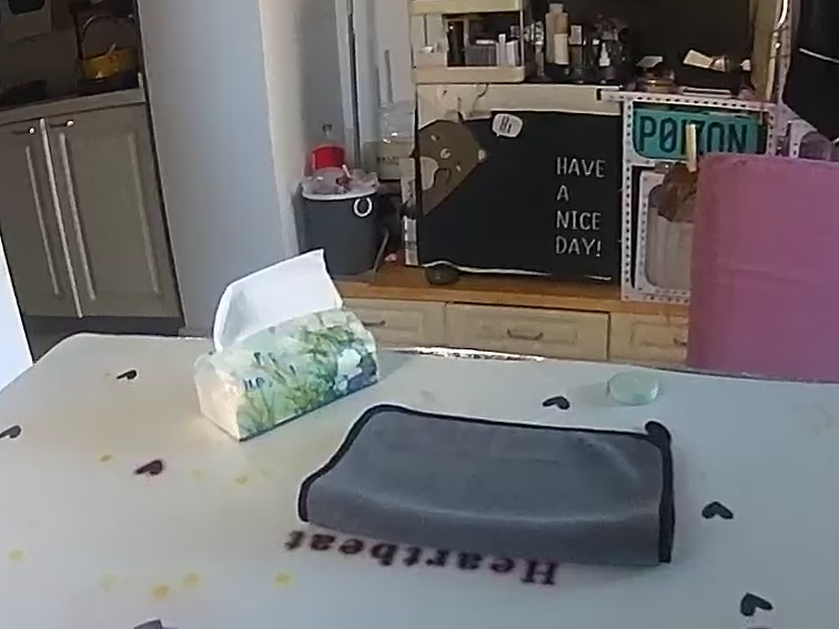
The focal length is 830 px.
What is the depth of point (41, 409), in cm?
86.9
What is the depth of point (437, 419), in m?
0.796
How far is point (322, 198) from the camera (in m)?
2.434
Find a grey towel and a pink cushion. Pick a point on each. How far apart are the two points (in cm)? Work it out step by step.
Grey towel: pixel (528, 491), depth: about 69.1 cm
Pink cushion: pixel (825, 271), depth: about 187.4 cm
Offset in the image plane: about 93.6 cm
Depth offset = 187.4 - 69.1 = 118.3 cm
Distance = sqrt(offset in the image plane^2 + depth offset^2) = sqrt(93.6^2 + 118.3^2) = 150.9 cm
